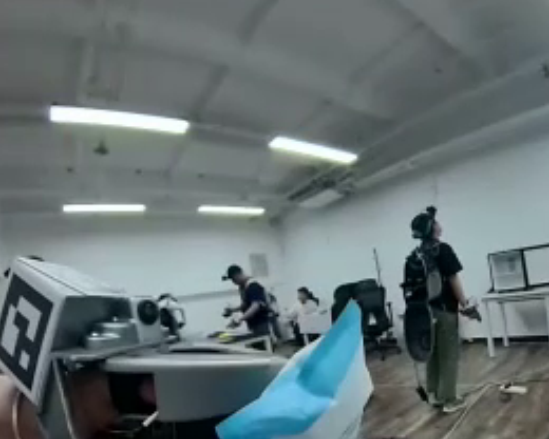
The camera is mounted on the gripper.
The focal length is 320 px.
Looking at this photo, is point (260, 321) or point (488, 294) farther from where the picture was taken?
I think point (260, 321).
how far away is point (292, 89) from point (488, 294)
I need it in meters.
approx 3.32 m
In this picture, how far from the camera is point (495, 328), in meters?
3.17 m or so.
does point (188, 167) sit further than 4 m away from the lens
Yes.
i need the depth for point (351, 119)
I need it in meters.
I'd say 4.54 m.
